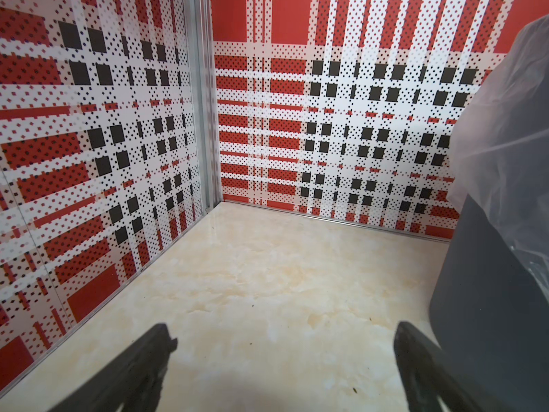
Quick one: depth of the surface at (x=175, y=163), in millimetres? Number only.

453

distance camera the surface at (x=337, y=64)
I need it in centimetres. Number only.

41.3

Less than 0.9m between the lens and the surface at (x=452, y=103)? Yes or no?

yes

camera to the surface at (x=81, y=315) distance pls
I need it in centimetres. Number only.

31.8

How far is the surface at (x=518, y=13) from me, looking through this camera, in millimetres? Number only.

329

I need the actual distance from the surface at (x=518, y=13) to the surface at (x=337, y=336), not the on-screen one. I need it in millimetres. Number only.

503

